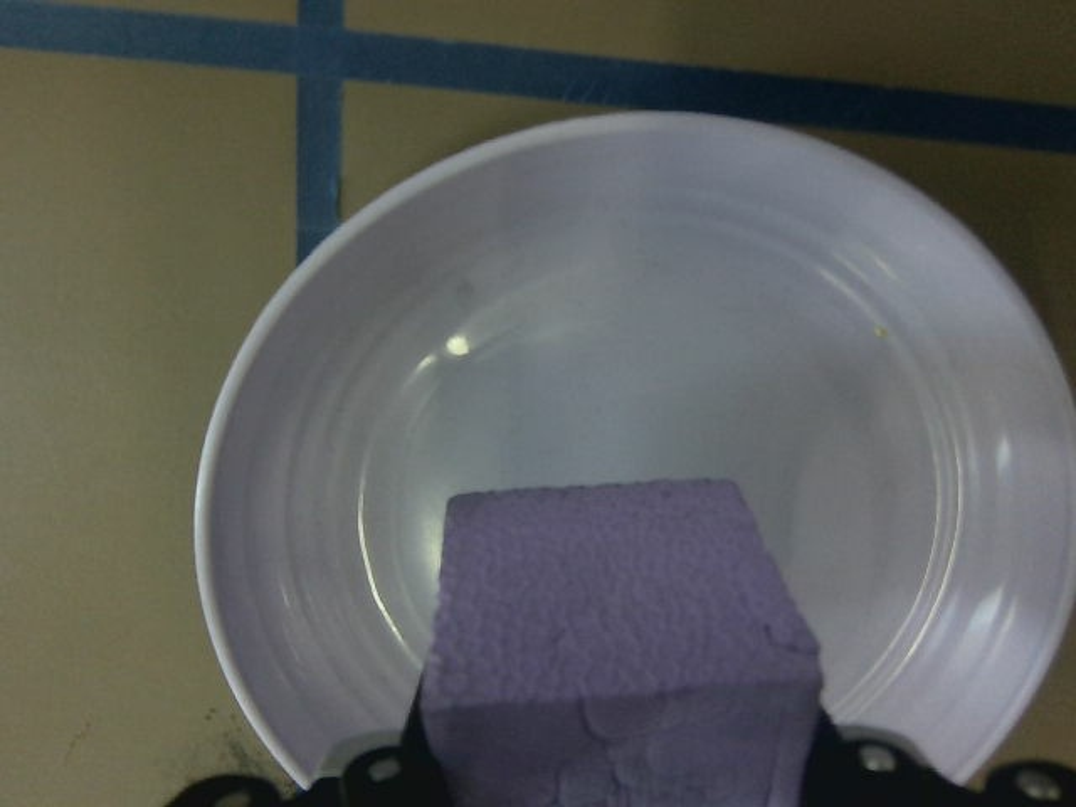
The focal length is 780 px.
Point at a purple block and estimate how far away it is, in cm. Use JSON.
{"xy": [622, 659], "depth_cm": 11.4}
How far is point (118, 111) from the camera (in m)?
0.173
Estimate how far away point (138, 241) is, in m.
0.181
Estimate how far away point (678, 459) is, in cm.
19.2
